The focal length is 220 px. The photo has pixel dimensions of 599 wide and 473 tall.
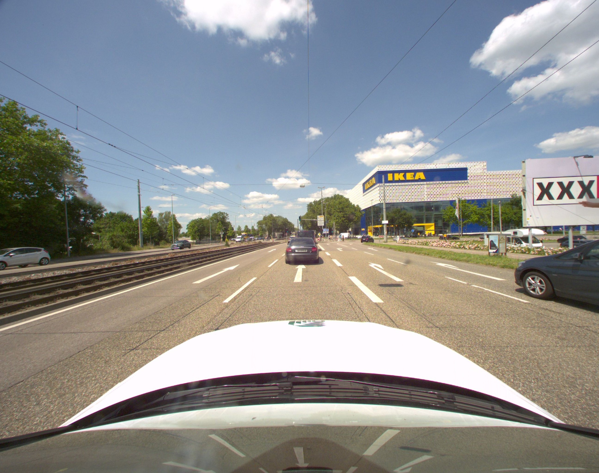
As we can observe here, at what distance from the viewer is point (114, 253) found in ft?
102

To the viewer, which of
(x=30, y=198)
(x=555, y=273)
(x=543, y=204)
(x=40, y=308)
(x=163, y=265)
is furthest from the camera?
(x=30, y=198)

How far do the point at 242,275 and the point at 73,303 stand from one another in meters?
4.65

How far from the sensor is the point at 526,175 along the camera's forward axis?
46.8 ft

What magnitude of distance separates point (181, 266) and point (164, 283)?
5.25m

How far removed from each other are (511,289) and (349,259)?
8.13 metres

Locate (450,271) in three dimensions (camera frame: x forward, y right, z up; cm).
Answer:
(897, 586, -144)

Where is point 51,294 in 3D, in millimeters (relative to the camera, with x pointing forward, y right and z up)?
(7184, -8089, -1881)

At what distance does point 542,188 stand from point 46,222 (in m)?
41.6

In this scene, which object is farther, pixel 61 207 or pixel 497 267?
pixel 61 207

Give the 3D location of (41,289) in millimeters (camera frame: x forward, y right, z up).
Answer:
(7653, -8952, -1825)

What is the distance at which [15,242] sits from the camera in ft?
66.9

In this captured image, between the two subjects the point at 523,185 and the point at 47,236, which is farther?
the point at 47,236

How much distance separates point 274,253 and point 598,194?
2179 centimetres

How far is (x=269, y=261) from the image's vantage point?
44.9 feet

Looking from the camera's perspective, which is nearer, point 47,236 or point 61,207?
point 47,236

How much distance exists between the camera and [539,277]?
5.23 metres

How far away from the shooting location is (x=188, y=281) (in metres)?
7.91

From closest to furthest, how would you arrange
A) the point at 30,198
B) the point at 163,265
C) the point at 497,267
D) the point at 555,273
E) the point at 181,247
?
the point at 555,273 → the point at 497,267 → the point at 163,265 → the point at 30,198 → the point at 181,247

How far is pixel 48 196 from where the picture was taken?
21267mm

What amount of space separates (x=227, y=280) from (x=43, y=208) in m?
28.4

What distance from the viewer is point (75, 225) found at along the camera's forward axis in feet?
86.6

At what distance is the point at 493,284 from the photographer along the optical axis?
6.62 metres
